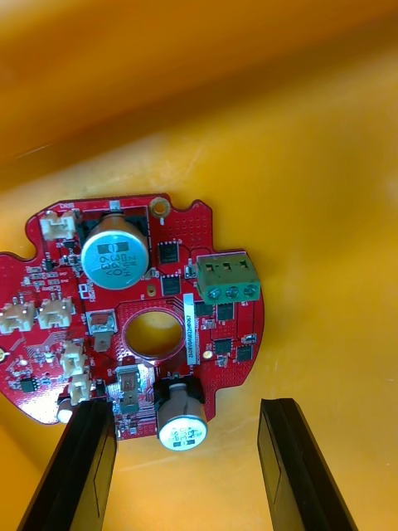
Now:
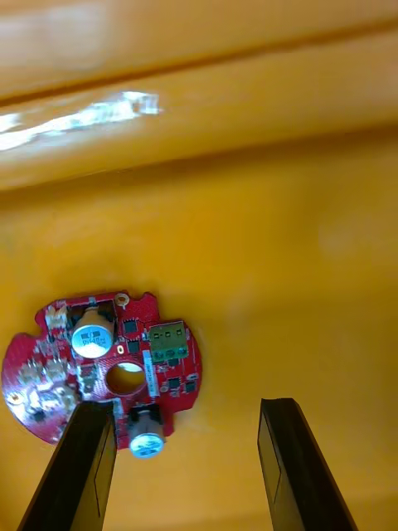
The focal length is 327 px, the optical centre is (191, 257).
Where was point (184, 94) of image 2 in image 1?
out of view
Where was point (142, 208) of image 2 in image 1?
[284, 128]
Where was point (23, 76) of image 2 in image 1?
out of view
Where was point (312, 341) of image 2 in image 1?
out of view
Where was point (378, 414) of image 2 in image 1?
out of view
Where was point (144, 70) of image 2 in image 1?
out of view
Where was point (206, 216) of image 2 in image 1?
[380, 125]
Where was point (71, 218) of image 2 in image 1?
[182, 161]
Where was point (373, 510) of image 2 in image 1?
out of view
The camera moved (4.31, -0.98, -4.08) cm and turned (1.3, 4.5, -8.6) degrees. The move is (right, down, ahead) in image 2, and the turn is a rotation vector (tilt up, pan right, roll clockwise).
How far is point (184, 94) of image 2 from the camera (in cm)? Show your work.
Match in image 1: out of view, so can't triangulate
Depth ≈ 5.9 cm
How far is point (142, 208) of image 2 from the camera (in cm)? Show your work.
Match in image 1: (284, 128)
Lens distortion: small
Without the rotation = (284, 128) rotated by (-1.3, -4.5, 8.6) degrees = (273, 152)
Parallax in x = 273 − 142 = 131 px
Pixels from centre = 273 − 191 = 82 px
Depth = (focal length × move right − pixels from centre × move ahead) / parallax = (327 × 4.31 − 82 × (-4.08)) / 131 = (1409.37 − (-334.56)) / 131 = 1743.93 / 131 = 13.3 cm
